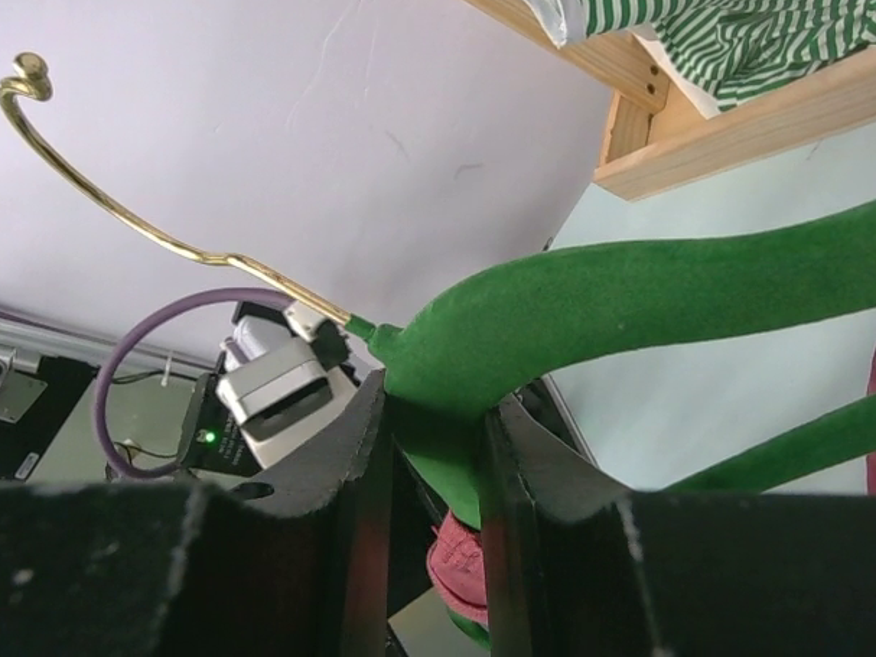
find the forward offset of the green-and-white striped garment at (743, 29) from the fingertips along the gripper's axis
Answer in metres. 0.335
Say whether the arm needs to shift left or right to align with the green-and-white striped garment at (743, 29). right
